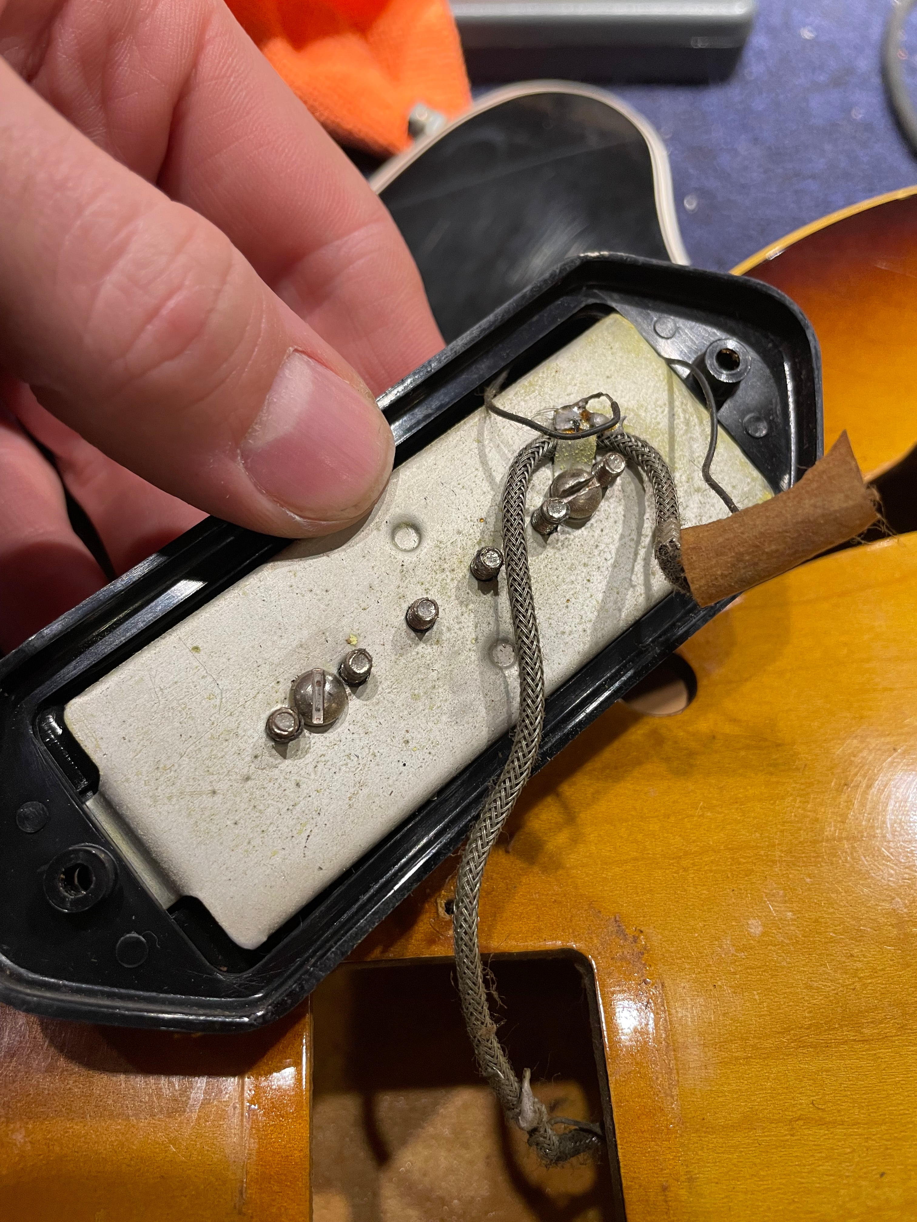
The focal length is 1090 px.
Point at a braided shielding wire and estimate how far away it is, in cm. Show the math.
Location: (520, 772)
Opposite edges: (508, 1115), (605, 436)
Apparent span = sqrt((605 - 508)**2 + (1115 - 436)**2) = 686 px
True span ~ 8.0 cm
Depth = focal length * true span / apparent span = 1090 * 8.0 / 686 = 12.7 cm
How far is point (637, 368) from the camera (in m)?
0.144
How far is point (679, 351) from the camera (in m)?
0.147
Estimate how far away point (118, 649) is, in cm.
12.7
